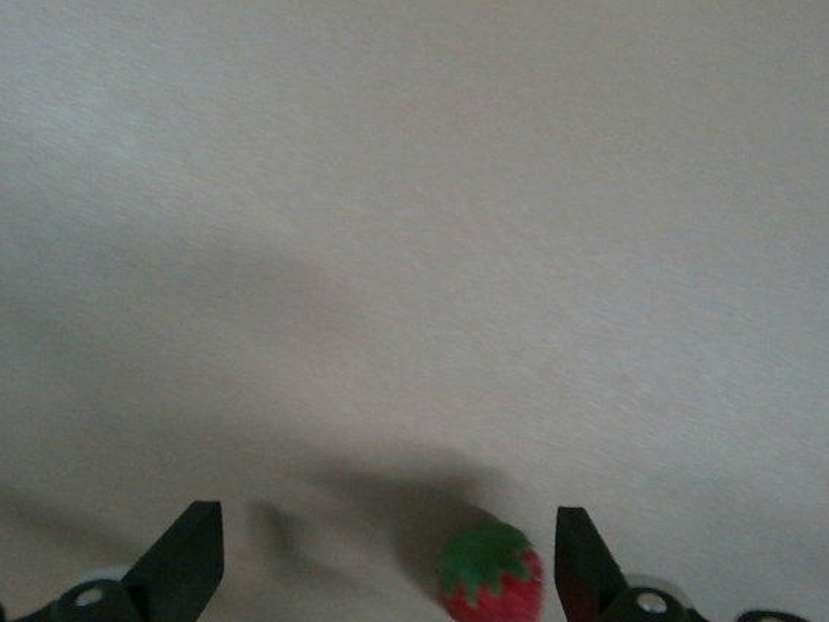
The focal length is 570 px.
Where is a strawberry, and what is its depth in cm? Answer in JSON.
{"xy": [490, 565], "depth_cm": 15.0}
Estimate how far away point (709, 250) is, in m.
0.178
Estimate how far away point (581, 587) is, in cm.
12.4
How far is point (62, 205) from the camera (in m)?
0.159
